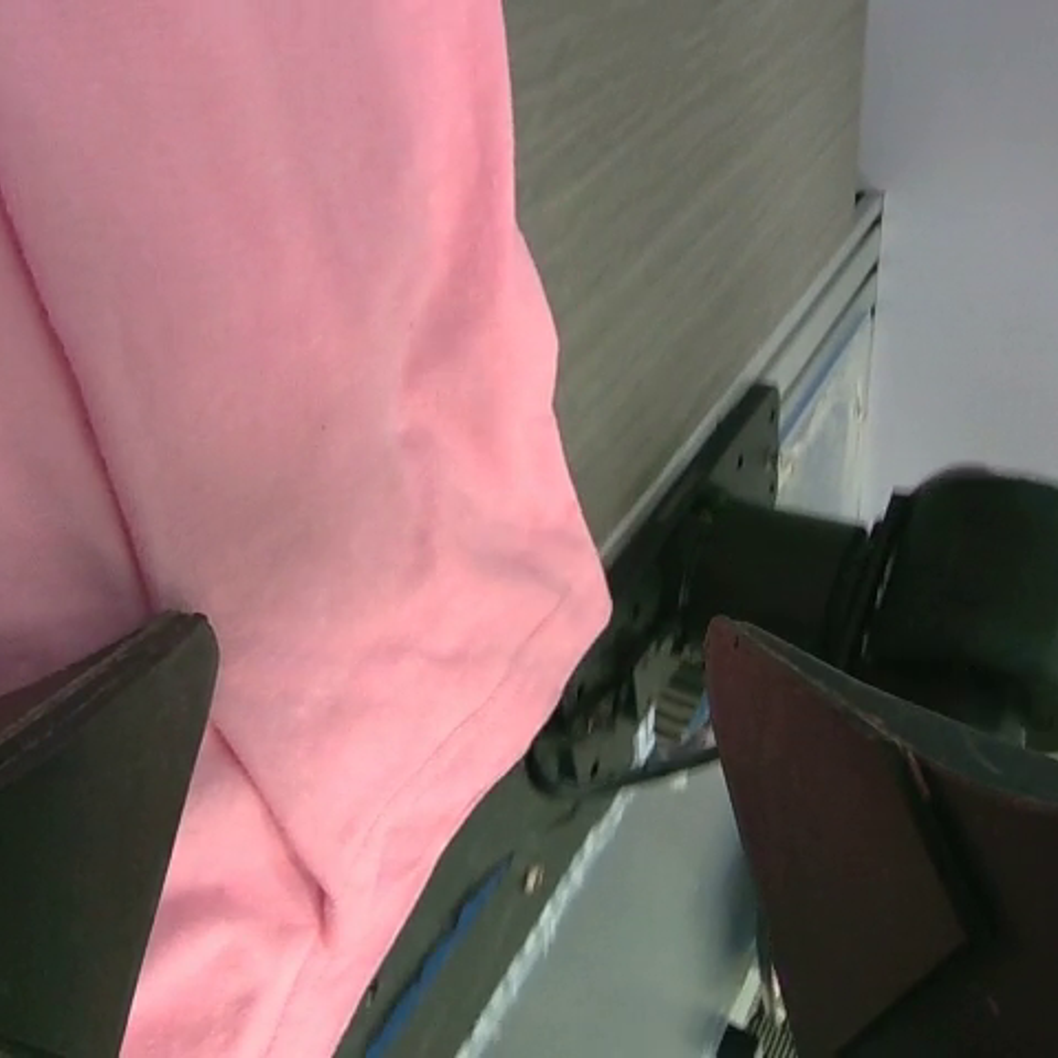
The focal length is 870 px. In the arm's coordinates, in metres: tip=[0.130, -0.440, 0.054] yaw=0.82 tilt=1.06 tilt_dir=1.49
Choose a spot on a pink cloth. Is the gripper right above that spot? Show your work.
Pink cloth: pixel (155, 303)
Where the gripper would land: (306, 596)
Offset right in the picture ≈ -0.026 m
Offset up in the picture ≈ 0.056 m
Picture right, in the arm's axes = (cos(yaw), sin(yaw)) = (cos(0.82), sin(0.82)) = (0.682, 0.731)
Picture up, in the arm's axes = (-sin(yaw), cos(yaw)) = (-0.731, 0.682)
Move = offset right * picture right + offset up * picture up = -0.026 * (0.682, 0.731) + 0.056 * (-0.731, 0.682) = (-0.059, 0.019) m
Target = tip + move = (0.130, -0.440) + (-0.059, 0.019) = (0.071, -0.421) m
Distance to move = sqrt((-0.059)^2 + 0.019^2) = 0.062 m
Lined up (within 0.02 m)? 0.062 >= 0.02, so no
